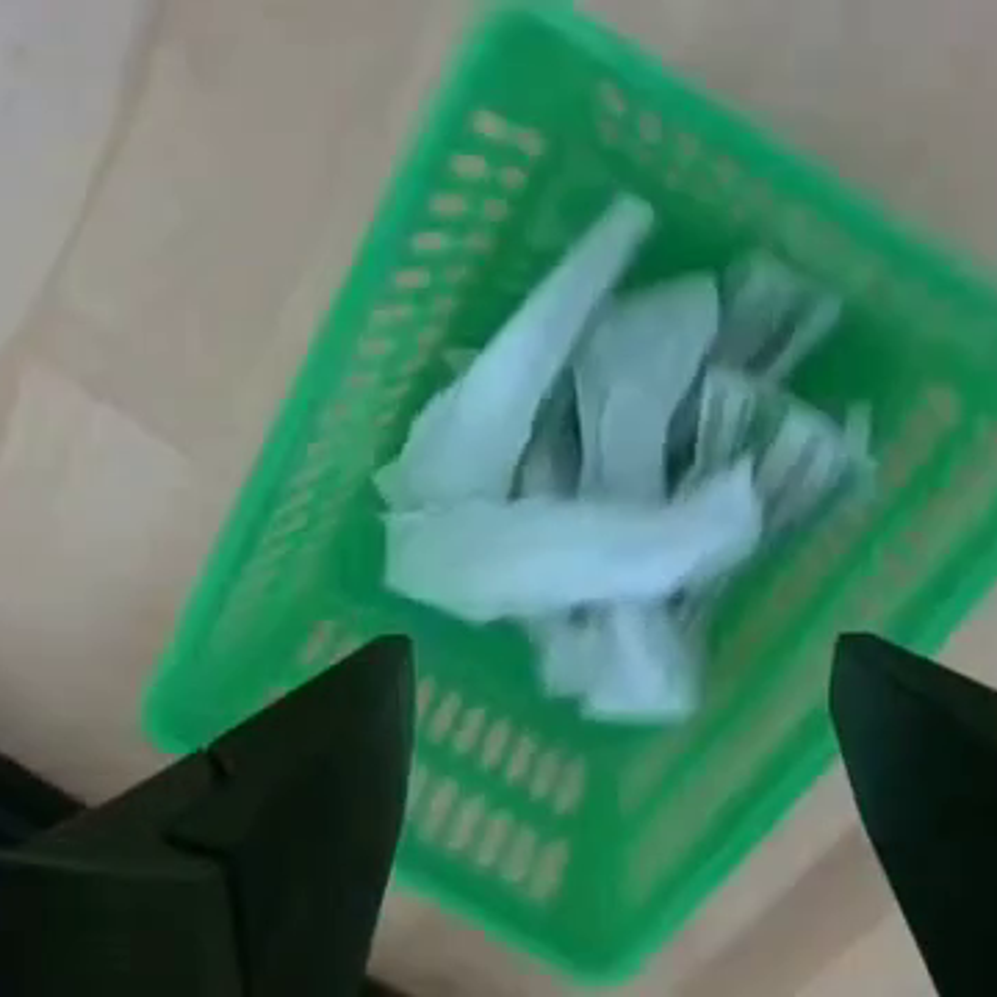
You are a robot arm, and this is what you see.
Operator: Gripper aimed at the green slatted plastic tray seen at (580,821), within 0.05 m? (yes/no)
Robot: No.
